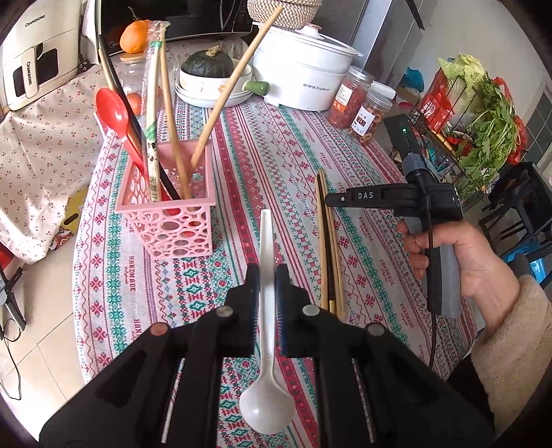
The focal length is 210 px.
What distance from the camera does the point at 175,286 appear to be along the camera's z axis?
0.643ft

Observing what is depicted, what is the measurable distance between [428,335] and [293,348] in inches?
11.08

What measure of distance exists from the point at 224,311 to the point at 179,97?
466 mm

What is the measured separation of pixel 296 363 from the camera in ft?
0.570

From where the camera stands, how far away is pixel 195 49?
1.448 ft

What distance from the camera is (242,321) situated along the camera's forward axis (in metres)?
0.076

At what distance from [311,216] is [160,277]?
201 mm

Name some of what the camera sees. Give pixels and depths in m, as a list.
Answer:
- pink lattice utensil basket (169, 215): 0.150 m
- green squash (207, 69): 0.307 m
- white cooker (304, 76): 0.347 m
- red spoon (112, 112): 0.126 m
- white plastic spoon (266, 348): 0.110 m

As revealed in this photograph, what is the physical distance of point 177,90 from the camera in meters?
0.346

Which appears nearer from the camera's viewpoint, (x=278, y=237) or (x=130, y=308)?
(x=130, y=308)

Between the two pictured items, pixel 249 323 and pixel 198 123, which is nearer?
pixel 249 323

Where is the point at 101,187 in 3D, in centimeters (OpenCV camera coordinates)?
(-23.2, -4.1, 23.0)

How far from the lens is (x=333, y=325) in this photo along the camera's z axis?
6.9 centimetres

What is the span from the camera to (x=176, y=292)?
0.193 meters

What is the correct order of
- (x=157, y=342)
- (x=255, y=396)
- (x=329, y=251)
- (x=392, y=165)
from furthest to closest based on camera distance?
(x=392, y=165)
(x=329, y=251)
(x=255, y=396)
(x=157, y=342)

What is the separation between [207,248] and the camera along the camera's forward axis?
207 millimetres

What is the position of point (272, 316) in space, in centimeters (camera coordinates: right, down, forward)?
(0.3, 5.9, 11.6)

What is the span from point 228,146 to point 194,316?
25.4 cm
